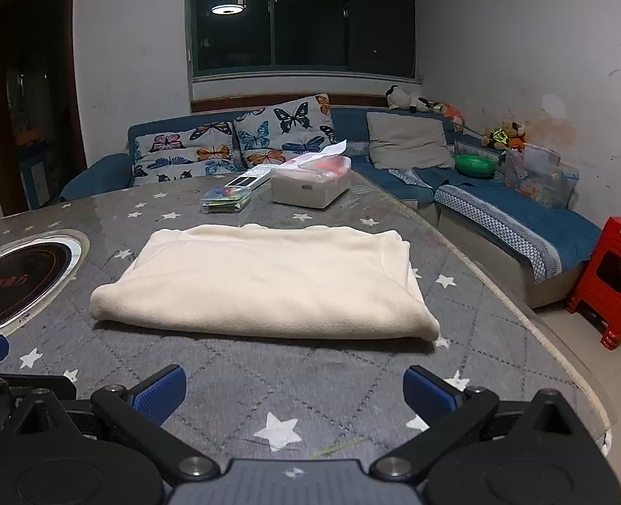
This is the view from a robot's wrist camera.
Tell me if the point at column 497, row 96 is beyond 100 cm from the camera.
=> yes
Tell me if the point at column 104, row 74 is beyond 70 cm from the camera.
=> yes
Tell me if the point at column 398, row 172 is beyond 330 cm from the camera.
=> no
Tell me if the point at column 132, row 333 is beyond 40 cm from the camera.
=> no
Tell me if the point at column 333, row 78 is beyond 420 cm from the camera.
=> no
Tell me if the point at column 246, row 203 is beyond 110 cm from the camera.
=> no
